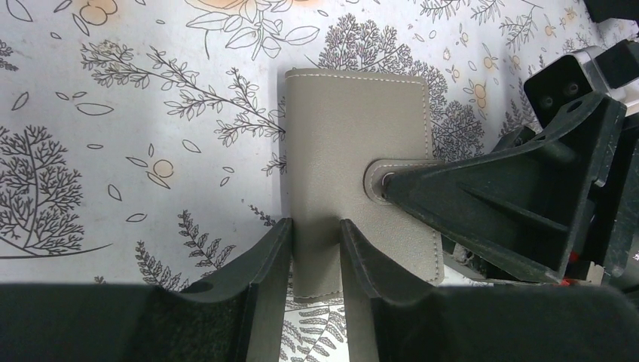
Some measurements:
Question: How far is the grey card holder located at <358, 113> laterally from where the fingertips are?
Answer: Right: 2.0cm

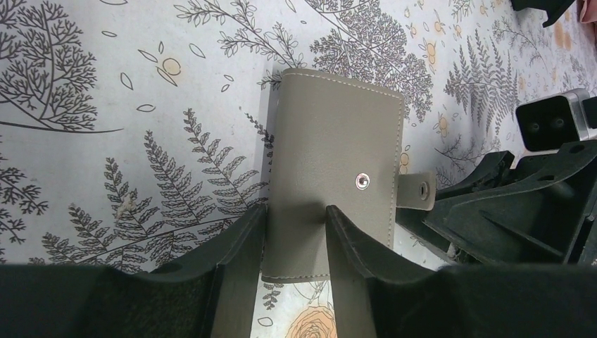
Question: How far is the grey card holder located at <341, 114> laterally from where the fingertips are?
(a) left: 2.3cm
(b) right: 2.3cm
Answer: b

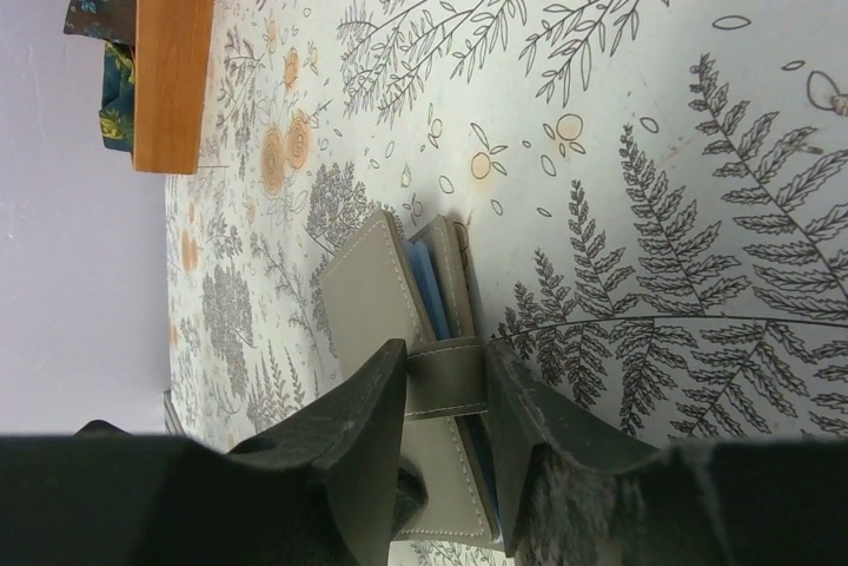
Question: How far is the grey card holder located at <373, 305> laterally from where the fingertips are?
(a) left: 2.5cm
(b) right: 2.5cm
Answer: a

